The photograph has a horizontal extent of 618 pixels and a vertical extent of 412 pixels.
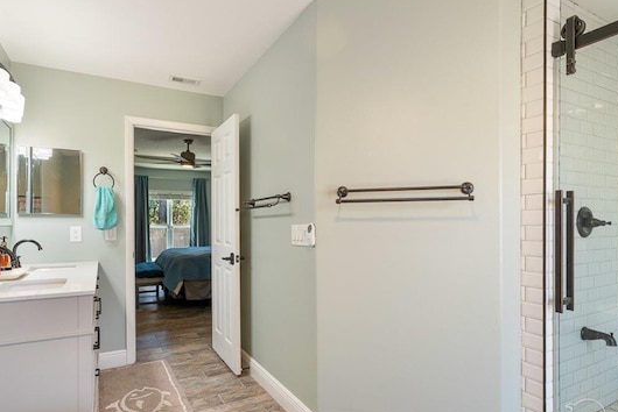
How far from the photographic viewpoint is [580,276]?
6.31 feet

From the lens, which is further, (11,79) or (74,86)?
(74,86)

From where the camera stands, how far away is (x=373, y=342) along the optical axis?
1.85 meters

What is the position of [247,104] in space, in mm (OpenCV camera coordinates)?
(-502, -827, 2875)

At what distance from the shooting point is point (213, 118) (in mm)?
3408

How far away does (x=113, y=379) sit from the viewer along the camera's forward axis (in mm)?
2583

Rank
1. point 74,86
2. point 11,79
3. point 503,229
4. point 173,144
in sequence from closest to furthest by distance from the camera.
1. point 503,229
2. point 11,79
3. point 74,86
4. point 173,144

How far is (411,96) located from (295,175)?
0.78 m

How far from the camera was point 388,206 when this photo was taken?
184 cm

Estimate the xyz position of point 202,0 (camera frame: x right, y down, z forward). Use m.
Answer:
(-0.61, -1.16, 2.01)

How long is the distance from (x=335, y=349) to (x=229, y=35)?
210cm

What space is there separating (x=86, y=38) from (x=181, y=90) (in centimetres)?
94

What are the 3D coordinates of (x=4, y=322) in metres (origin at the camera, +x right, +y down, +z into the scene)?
(-1.23, 0.47, 1.36)

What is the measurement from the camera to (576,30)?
5.72 feet

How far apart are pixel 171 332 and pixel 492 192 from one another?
346 cm

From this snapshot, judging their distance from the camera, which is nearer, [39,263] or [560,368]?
[560,368]

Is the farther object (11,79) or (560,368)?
(11,79)

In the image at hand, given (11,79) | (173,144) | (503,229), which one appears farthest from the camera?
(173,144)

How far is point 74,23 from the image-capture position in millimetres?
2189

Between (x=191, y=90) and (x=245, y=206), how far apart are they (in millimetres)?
1331

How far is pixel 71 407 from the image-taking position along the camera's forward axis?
144 cm

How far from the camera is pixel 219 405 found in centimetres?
226

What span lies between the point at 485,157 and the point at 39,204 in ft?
10.2
